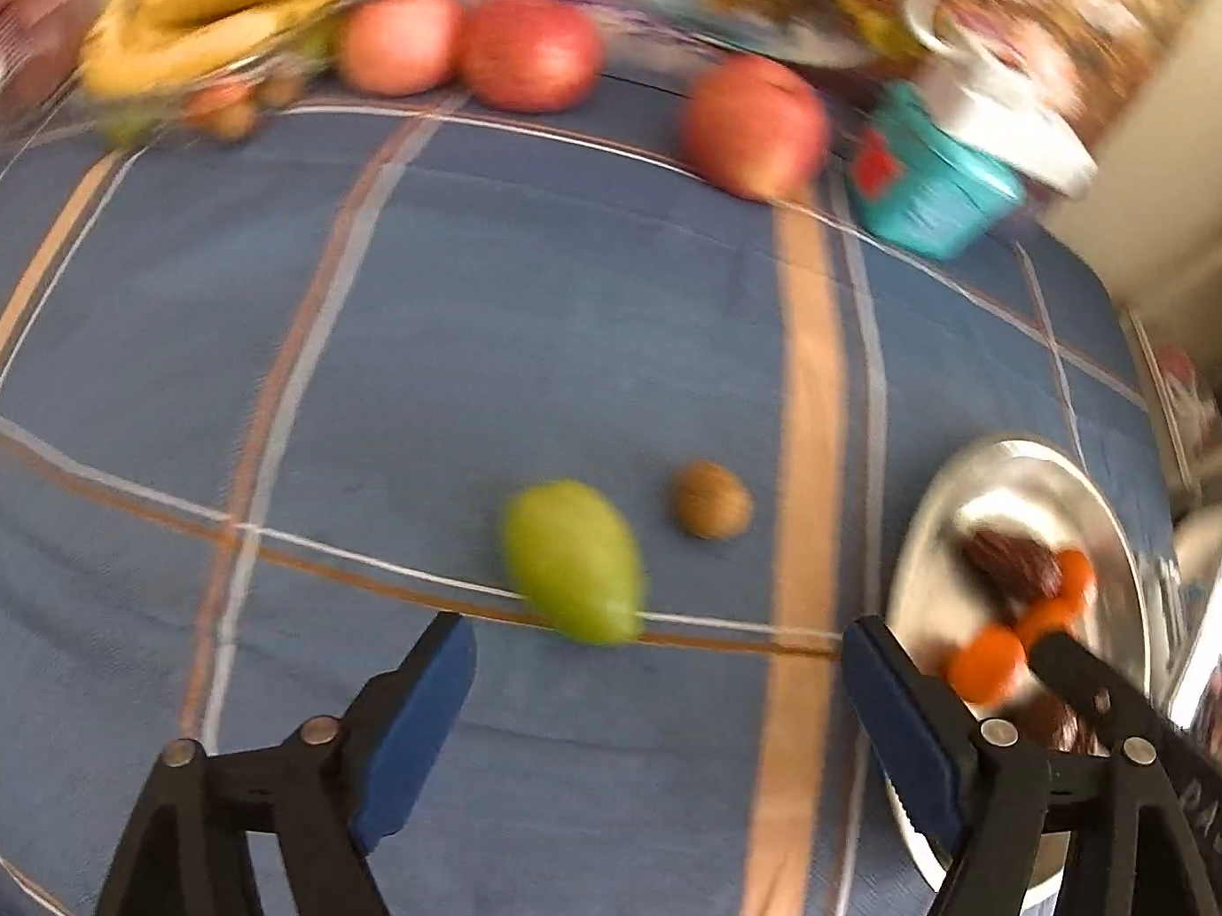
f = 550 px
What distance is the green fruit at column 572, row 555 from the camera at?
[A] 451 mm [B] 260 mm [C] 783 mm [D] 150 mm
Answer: D
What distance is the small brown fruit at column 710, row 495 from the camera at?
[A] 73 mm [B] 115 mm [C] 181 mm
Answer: C
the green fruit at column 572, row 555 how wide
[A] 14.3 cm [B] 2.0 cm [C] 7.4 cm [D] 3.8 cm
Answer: D
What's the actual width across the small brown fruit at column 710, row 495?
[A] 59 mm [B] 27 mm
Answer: B
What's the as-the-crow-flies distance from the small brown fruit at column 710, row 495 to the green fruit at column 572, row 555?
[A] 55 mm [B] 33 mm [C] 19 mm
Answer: A
